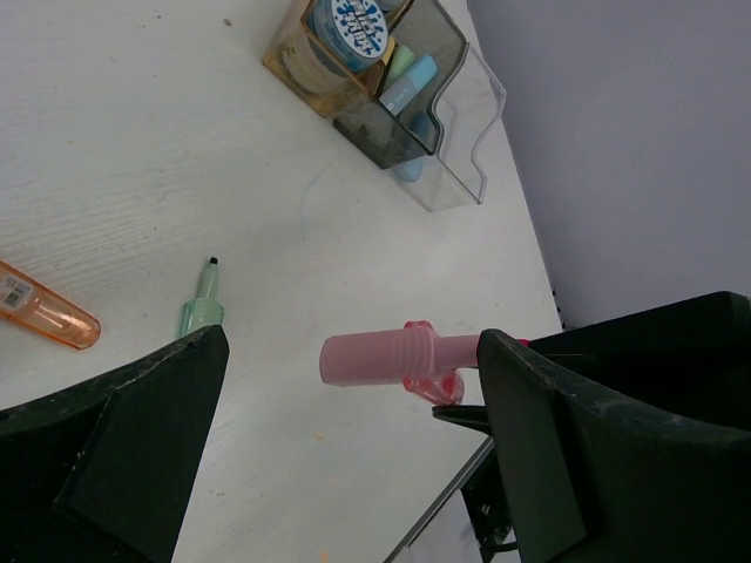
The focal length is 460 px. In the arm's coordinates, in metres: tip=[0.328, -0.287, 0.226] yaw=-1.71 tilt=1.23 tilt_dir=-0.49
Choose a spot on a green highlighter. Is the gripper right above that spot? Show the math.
Green highlighter: pixel (202, 311)
Where the gripper would land: (137, 357)
Error right in the picture ≈ 0.035 m
Error up in the picture ≈ 0.032 m
Picture right, in the arm's axes = (cos(yaw), sin(yaw)) = (cos(-1.71), sin(-1.71)) = (-0.139, -0.990)
Picture up, in the arm's axes = (-sin(yaw), cos(yaw)) = (0.990, -0.139)
Move = error right × picture right + error up × picture up = 0.035 × (-0.139, -0.990) + 0.032 × (0.990, -0.139) = (0.027, -0.039) m
New position = tip + move = (0.328, -0.287) + (0.027, -0.039) = (0.355, -0.326) m
Distance to move = √(0.027² + (-0.039)²) = 0.047 m
Lined up (within 0.02 m)? 0.047 ≥ 0.02, so no
